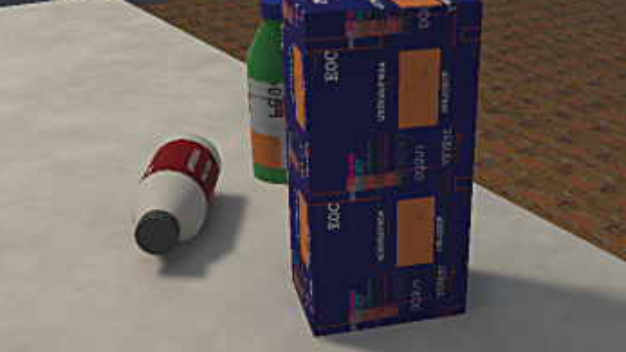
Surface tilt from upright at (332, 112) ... 0 deg
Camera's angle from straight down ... 66 deg
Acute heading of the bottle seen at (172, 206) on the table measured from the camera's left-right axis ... 87 deg
